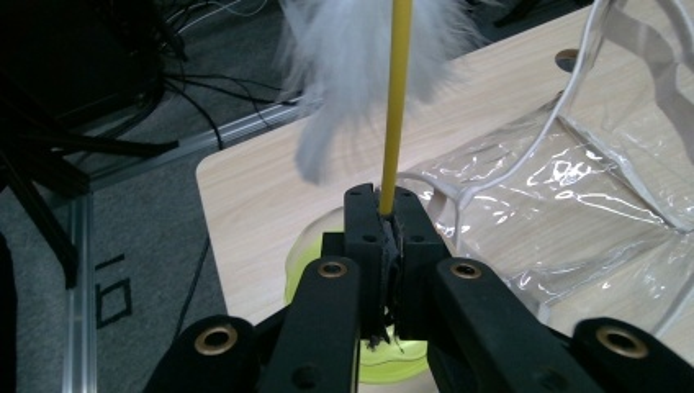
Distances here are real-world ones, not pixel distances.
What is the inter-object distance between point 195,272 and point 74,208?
567 millimetres

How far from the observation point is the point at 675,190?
395mm

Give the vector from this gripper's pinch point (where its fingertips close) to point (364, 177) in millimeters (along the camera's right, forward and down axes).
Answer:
(12, 338, -32)

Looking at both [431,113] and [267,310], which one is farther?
[431,113]

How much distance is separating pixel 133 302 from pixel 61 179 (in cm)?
52.0

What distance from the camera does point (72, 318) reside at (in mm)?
1070

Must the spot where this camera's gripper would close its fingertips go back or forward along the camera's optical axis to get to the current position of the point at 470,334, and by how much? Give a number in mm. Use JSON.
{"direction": "back", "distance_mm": 56}

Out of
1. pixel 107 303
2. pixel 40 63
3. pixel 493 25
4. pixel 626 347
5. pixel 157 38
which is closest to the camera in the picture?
pixel 626 347

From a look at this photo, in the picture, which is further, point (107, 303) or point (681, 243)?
point (107, 303)

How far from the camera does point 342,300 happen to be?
0.214ft

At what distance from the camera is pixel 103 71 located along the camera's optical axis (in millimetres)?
1305

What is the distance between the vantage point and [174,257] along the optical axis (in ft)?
3.68

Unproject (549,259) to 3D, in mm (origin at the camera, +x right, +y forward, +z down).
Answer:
(215, 377, 67)

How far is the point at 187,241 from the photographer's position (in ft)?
3.75

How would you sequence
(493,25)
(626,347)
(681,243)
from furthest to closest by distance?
(493,25)
(681,243)
(626,347)

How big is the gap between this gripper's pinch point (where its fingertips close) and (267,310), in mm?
313

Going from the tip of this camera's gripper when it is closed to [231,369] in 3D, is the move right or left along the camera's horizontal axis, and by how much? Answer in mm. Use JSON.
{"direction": "left", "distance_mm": 27}

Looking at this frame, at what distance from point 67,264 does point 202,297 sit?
464 millimetres

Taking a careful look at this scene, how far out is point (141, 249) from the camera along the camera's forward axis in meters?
1.15

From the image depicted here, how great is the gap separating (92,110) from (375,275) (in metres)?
1.70

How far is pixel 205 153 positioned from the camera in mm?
1305

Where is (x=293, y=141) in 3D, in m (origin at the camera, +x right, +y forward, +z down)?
(-0.074, 0.492, -0.076)

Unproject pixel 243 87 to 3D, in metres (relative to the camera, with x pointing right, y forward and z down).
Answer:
(-0.425, 1.446, -0.446)

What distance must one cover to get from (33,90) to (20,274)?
633mm

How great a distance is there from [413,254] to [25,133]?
140.5 cm

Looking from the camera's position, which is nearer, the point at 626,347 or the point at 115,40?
the point at 626,347

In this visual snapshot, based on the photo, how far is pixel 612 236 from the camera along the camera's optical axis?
38.0 centimetres
